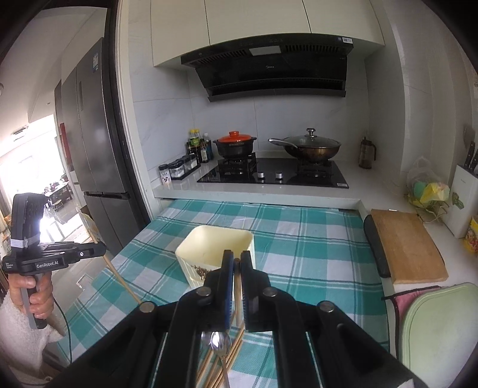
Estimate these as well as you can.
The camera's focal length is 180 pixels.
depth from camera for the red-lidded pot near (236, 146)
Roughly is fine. 94 centimeters.
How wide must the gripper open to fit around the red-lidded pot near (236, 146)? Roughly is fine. 21 centimeters.
